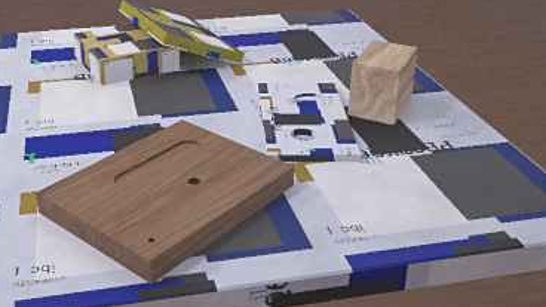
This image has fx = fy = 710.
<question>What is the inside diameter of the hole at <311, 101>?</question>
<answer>Approx. 0.045 m.</answer>
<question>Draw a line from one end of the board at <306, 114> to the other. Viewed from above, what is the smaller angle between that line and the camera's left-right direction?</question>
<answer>Approx. 86 deg.</answer>
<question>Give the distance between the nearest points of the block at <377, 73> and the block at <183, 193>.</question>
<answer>Approx. 0.162 m.</answer>
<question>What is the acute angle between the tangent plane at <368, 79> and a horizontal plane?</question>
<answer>Approx. 90 deg.</answer>
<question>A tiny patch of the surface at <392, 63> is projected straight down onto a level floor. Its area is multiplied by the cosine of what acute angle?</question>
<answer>Approx. 2 deg.</answer>
